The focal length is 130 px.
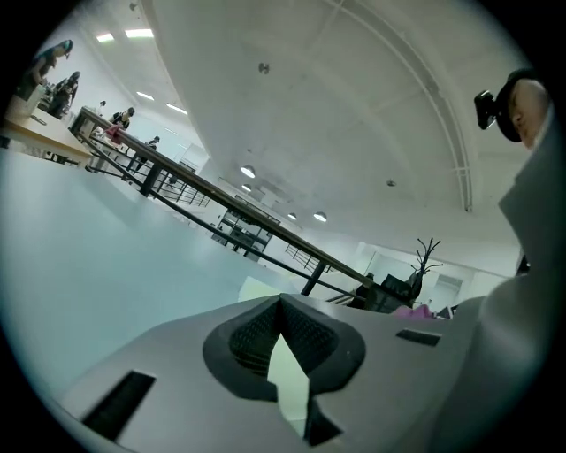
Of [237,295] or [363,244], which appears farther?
[363,244]

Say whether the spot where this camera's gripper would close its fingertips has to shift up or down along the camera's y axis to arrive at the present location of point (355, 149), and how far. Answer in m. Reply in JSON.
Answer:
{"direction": "up", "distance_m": 1.920}

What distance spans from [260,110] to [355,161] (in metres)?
2.757

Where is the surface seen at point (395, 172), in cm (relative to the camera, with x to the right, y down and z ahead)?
(273.6, -132.3, 258.5)

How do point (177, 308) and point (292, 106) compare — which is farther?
point (292, 106)

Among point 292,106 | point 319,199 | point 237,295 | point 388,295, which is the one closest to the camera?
point 237,295

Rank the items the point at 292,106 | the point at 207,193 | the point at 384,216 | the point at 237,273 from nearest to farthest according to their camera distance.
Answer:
the point at 237,273, the point at 207,193, the point at 292,106, the point at 384,216

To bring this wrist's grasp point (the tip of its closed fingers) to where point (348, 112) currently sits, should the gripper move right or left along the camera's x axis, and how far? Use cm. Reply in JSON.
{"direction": "right", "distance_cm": 129.0}

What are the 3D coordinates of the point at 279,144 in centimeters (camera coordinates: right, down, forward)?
(-13.3, -249.2, 367.2)

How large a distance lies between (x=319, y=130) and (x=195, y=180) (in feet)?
10.597

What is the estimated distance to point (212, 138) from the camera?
12.720 feet

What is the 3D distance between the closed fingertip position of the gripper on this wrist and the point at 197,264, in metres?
0.423

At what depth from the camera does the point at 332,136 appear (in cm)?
275.1

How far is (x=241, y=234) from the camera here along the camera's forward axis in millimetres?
7755

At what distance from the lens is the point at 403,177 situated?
252.7 centimetres

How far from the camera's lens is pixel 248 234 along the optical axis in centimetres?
784.5

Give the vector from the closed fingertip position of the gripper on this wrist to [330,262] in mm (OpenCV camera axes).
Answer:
(370, 240, 936)

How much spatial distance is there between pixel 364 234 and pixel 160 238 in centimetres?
523.4

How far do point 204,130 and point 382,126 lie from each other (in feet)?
16.571

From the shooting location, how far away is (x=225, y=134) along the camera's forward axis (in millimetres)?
3643

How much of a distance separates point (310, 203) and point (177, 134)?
6.544 meters

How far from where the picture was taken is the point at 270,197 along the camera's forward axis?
705.6 centimetres

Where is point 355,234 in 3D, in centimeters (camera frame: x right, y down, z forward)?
(273.4, 27.9, 473.7)

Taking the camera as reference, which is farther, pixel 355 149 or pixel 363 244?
pixel 363 244

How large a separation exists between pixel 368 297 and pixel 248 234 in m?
7.425

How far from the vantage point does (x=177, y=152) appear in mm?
4150

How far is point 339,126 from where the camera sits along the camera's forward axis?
2.428 metres
